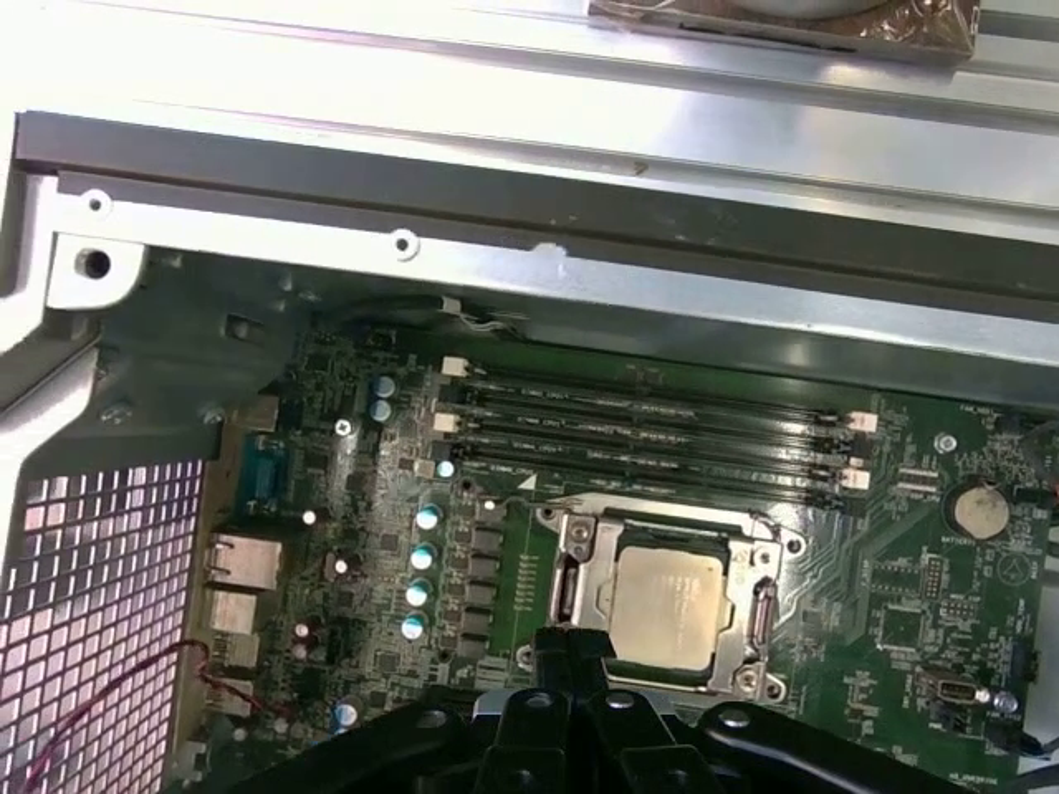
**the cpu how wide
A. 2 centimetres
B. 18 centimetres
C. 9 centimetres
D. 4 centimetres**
D. 4 centimetres

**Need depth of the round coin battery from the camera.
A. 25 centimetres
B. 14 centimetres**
A. 25 centimetres

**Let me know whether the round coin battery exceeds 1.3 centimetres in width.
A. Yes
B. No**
A. Yes

